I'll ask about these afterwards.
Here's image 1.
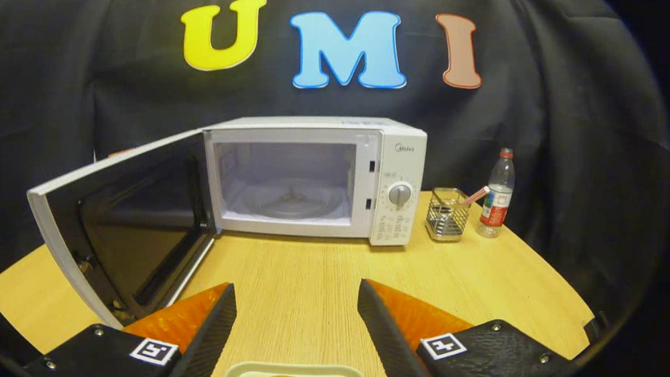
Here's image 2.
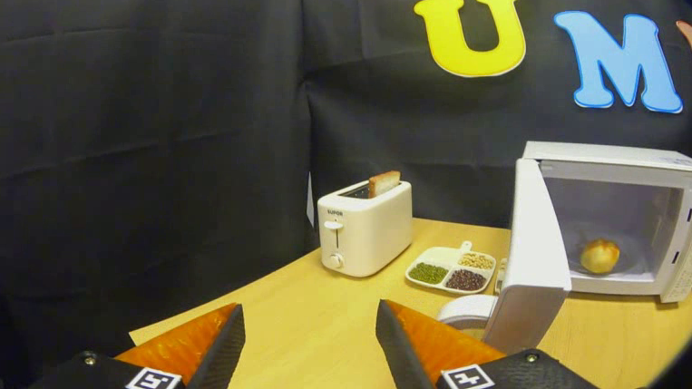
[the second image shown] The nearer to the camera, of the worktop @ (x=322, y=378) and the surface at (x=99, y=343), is the worktop @ (x=322, y=378).
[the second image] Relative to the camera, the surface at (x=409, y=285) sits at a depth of 50.0 cm.
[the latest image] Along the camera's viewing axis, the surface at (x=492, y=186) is 72.7 cm out.
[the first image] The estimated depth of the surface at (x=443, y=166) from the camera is 77.0 cm.
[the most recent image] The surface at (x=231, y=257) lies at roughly 81.4 cm from the camera.
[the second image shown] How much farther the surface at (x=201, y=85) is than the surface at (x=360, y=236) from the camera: 18.8 cm.
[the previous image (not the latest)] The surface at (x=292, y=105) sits 74.5 cm from the camera.
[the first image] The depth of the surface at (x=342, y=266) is 42.1 cm.
